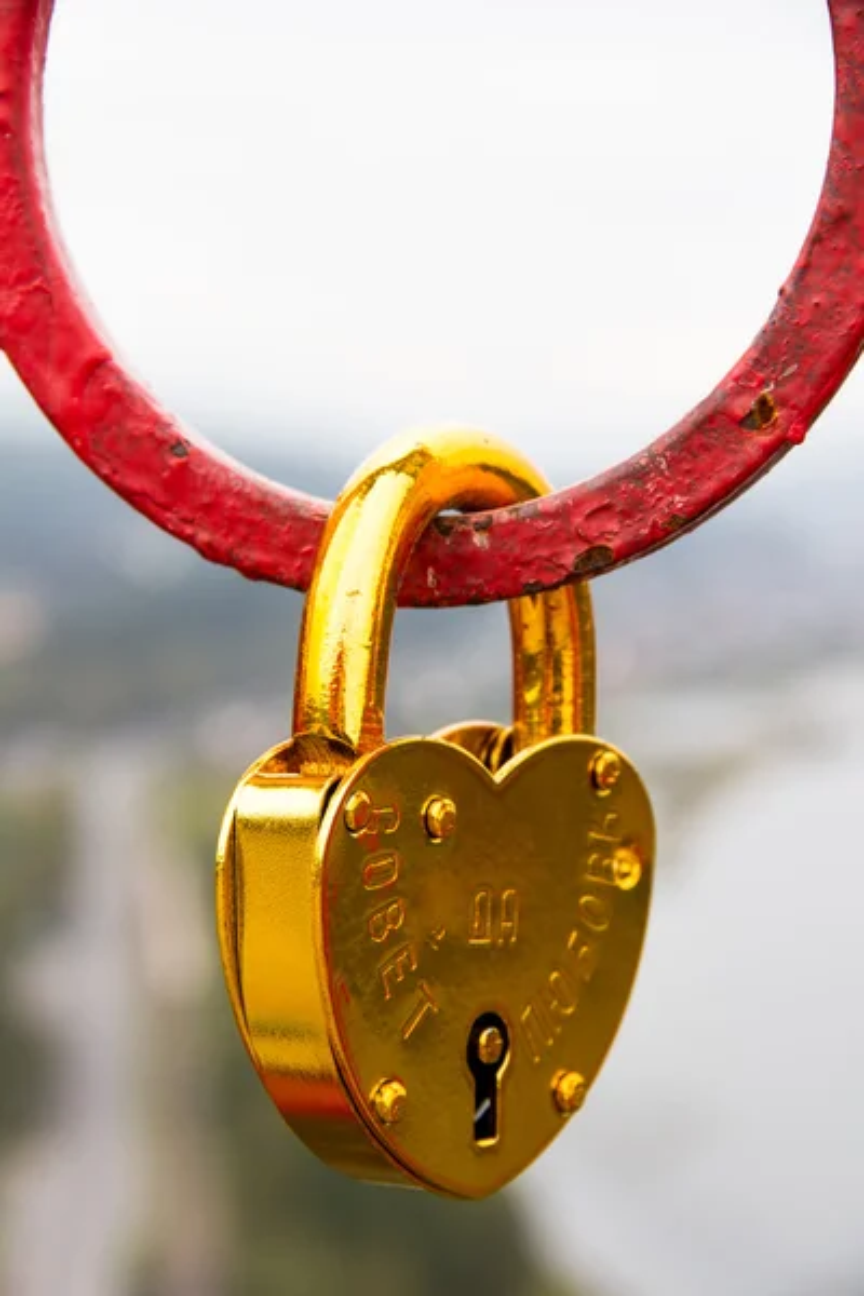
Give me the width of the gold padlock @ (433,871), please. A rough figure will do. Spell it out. two inches
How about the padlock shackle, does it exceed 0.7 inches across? yep
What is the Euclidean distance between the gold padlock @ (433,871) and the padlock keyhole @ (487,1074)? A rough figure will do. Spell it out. one inch
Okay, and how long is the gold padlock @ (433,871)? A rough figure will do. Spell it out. three inches
